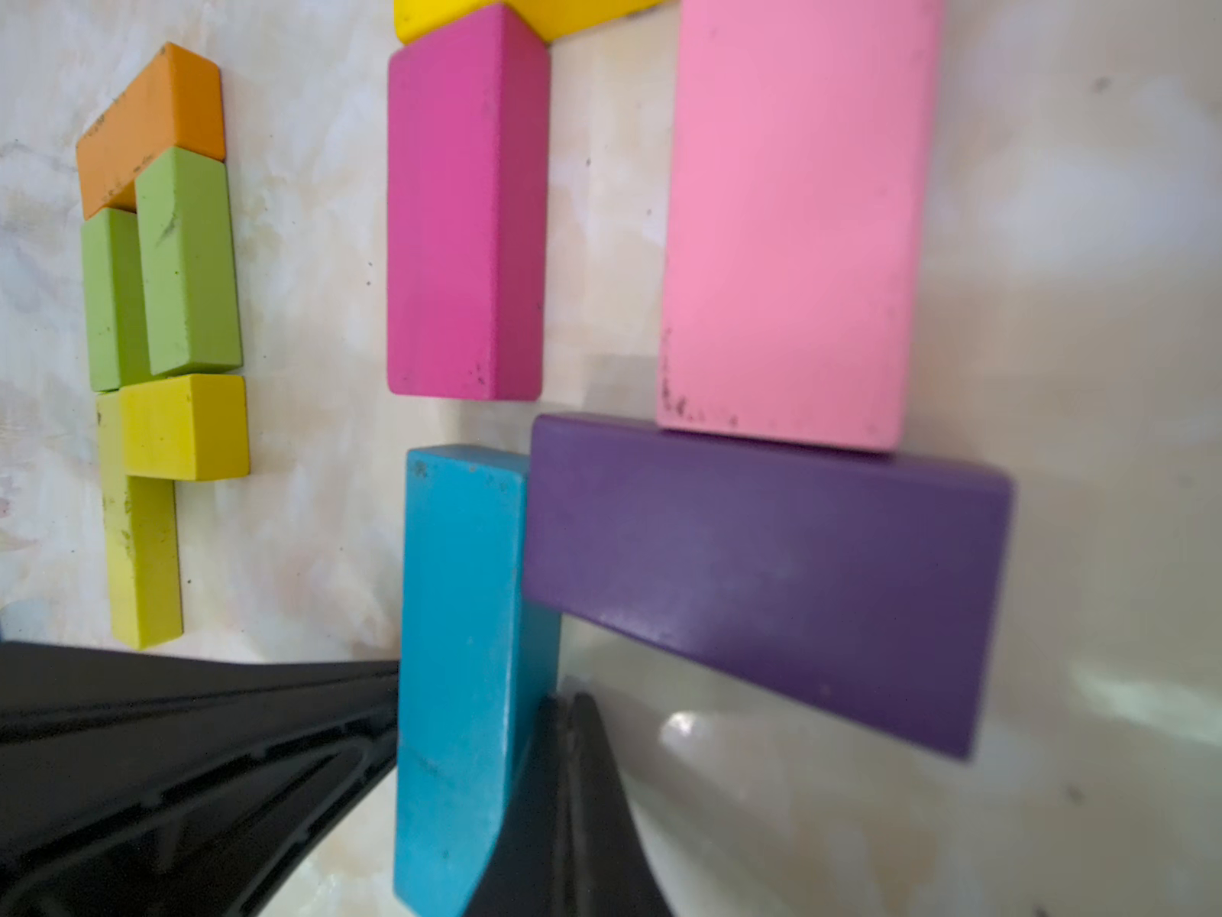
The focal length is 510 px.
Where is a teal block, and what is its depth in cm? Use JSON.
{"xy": [478, 647], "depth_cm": 8.8}
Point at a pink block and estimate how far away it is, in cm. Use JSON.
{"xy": [803, 97], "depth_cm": 5.9}
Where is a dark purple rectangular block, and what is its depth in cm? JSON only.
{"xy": [799, 565], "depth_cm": 6.2}
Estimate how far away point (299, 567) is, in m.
0.15
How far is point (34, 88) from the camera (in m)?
0.27
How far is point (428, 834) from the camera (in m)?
0.10
